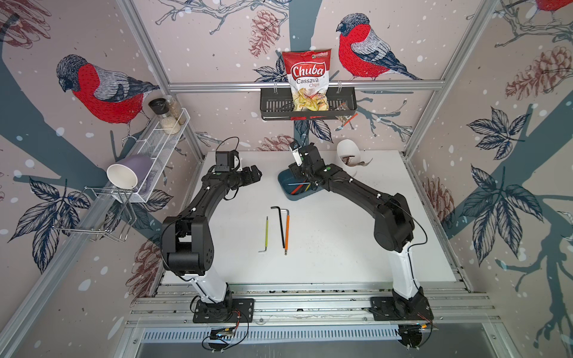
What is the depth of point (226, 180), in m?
0.67
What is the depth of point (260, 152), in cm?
127.4
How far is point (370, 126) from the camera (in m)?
1.18
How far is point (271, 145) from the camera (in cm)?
124.6
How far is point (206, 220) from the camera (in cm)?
48.8
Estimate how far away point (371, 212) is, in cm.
56.7
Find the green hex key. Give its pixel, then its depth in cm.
(267, 223), 96.4 cm
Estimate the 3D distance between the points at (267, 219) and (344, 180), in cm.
46.6
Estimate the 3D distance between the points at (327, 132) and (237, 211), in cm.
63.6
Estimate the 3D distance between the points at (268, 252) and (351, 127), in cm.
76.6
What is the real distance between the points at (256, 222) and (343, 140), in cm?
56.2
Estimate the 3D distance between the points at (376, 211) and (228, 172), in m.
0.47
